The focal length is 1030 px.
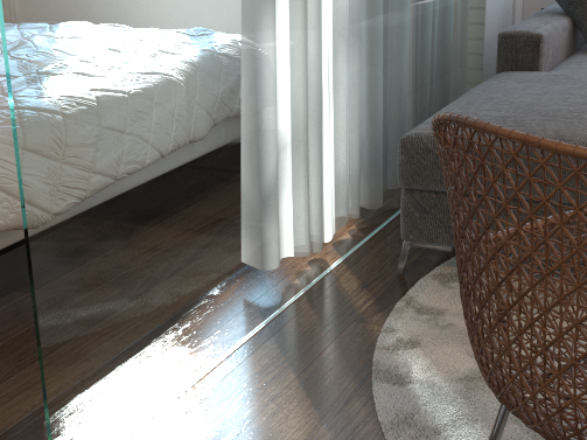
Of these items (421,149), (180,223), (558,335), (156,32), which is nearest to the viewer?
(558,335)

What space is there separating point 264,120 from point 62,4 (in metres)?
0.82

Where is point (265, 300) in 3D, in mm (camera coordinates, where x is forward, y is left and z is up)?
(2596, 71, -204)

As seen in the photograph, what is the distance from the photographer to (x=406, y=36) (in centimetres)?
334

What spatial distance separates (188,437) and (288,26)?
1.05 m

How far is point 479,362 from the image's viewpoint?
1.73m

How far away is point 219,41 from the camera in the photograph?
2.24 metres

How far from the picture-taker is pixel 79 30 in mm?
1787

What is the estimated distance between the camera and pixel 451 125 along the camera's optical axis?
1.61 metres

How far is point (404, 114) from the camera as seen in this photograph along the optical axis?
3.41 meters

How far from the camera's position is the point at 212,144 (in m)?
2.26

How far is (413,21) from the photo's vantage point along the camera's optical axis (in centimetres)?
339

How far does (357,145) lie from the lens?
306cm

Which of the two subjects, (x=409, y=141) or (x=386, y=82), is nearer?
(x=409, y=141)

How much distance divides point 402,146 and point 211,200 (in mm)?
717

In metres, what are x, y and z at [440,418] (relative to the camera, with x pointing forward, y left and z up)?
(2.10, -0.30, -0.40)

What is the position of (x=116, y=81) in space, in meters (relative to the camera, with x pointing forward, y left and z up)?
(1.90, 0.33, 0.26)

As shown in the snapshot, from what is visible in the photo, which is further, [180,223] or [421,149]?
[421,149]

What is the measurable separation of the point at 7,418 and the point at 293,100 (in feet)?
3.44

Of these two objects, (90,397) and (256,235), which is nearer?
(90,397)

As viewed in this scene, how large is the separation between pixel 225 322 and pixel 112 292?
0.49 m

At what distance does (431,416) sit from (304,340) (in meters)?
0.49

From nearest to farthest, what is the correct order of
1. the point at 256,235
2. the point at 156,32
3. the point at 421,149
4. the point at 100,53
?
the point at 100,53, the point at 156,32, the point at 256,235, the point at 421,149
